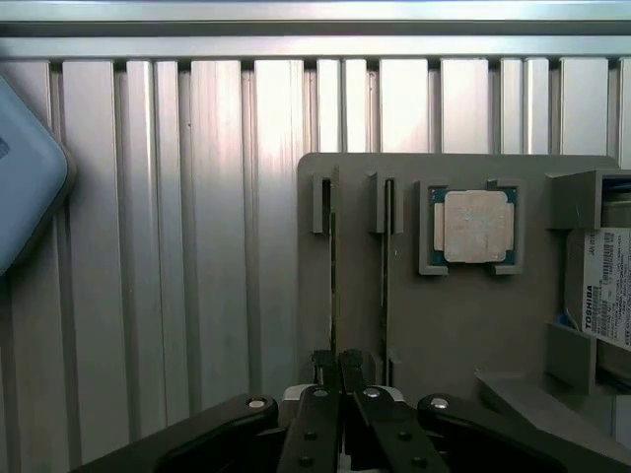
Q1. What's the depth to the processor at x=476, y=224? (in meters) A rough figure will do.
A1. ~0.23 m

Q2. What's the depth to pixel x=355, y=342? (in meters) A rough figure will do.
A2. ~0.24 m

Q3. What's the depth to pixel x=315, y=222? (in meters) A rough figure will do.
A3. ~0.22 m

